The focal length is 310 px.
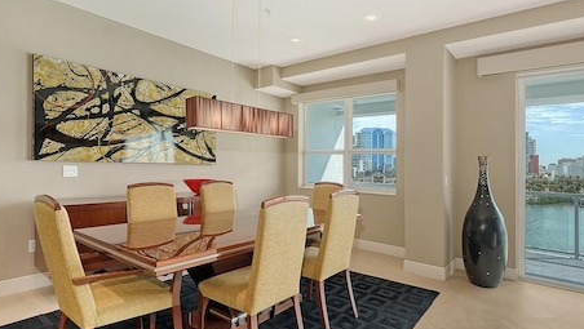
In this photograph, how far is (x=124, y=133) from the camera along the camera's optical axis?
12.2ft

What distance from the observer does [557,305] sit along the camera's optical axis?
253 centimetres

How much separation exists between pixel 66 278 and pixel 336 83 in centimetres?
408

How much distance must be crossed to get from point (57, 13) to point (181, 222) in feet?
8.03

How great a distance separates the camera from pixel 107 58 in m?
3.62

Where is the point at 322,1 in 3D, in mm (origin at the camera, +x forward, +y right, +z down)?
(2856, 304, -1518)

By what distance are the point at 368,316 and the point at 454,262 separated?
1.61 m

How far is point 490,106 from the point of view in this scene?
330 centimetres

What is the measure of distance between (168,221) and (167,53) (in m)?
2.30

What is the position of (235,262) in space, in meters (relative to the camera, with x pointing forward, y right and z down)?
(2.56, -0.42, 0.78)

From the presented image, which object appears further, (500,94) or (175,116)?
(175,116)

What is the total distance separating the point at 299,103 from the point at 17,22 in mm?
3402

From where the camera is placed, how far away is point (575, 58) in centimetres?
267

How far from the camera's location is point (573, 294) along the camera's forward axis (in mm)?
2700

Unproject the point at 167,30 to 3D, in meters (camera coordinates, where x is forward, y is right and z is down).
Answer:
(3.78, -1.39, -1.55)

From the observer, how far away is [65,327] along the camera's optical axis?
76.3 inches

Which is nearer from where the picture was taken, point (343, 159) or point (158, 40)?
point (158, 40)

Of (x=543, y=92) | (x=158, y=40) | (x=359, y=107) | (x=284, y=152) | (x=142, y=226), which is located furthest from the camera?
(x=284, y=152)

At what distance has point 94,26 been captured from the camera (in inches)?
139

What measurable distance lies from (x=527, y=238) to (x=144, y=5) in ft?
15.3

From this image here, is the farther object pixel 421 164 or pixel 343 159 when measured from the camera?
pixel 343 159

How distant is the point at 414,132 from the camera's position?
11.3 ft

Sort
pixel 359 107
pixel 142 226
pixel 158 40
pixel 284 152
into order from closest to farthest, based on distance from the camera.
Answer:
1. pixel 142 226
2. pixel 158 40
3. pixel 359 107
4. pixel 284 152
